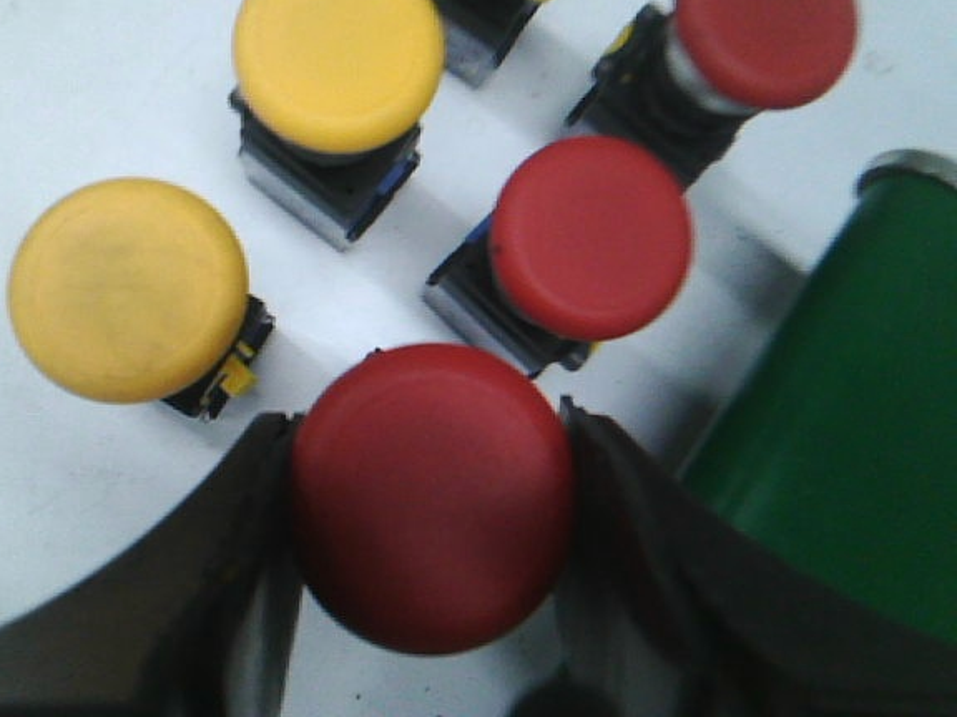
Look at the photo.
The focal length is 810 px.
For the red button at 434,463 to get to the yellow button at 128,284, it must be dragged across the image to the left.
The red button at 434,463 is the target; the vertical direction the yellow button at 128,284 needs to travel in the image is down.
